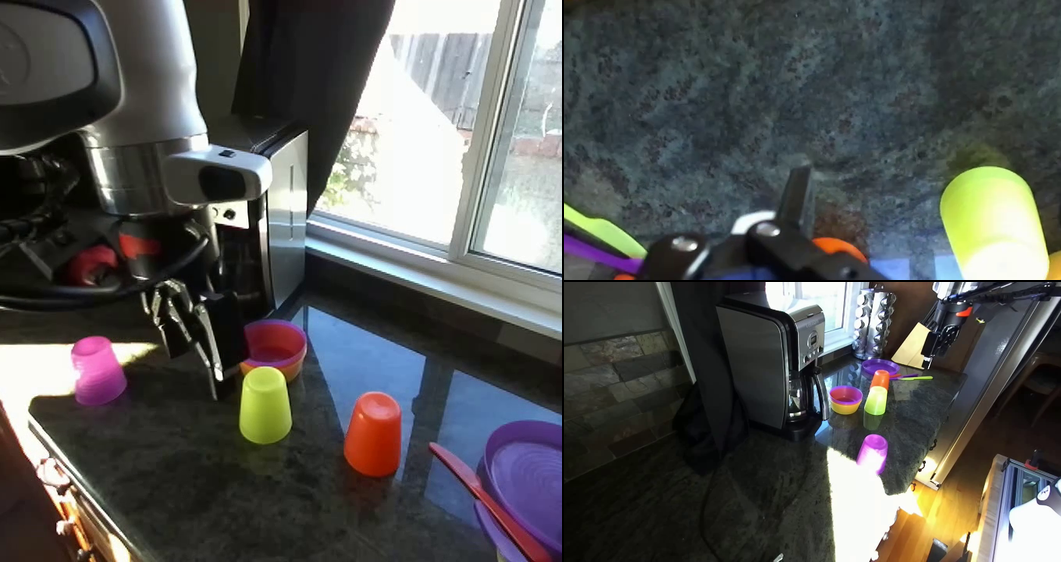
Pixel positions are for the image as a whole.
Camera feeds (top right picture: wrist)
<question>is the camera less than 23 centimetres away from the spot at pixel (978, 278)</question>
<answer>No</answer>
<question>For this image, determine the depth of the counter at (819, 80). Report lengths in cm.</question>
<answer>36.1 centimetres</answer>
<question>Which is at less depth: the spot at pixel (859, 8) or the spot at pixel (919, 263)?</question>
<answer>The spot at pixel (859, 8)</answer>
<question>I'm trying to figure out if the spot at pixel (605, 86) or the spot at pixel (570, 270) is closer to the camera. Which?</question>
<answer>The spot at pixel (605, 86)</answer>
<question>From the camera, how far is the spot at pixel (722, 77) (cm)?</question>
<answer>37.6 centimetres</answer>
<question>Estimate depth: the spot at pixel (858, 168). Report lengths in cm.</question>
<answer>38.3 centimetres</answer>
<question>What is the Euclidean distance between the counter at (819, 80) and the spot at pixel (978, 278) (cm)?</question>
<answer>18.4 centimetres</answer>
